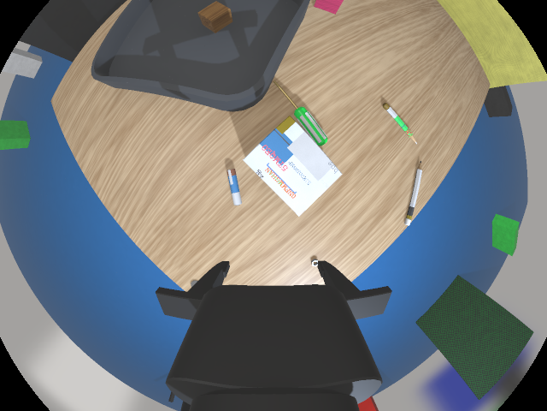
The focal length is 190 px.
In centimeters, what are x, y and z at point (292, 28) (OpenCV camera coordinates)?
(2.3, -20.7, 15.2)

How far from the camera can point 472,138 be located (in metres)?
1.001

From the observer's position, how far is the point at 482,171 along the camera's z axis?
3.568ft

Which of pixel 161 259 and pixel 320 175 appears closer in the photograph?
pixel 320 175

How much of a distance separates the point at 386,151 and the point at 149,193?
13.61 inches

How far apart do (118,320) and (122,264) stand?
2.692 feet

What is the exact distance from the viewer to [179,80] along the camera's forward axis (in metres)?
0.191

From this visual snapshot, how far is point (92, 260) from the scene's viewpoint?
100.6 cm

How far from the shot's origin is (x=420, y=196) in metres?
0.255

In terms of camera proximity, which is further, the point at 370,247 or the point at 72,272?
the point at 72,272

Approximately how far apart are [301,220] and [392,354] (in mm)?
2747

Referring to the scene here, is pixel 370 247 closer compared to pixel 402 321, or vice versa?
pixel 370 247

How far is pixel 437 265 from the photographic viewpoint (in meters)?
1.249

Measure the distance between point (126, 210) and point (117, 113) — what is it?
0.151 m

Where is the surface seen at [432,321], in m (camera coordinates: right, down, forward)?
(1.722, 1.258, 1.252)

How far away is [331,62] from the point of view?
20.2cm

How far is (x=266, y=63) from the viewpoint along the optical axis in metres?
0.196
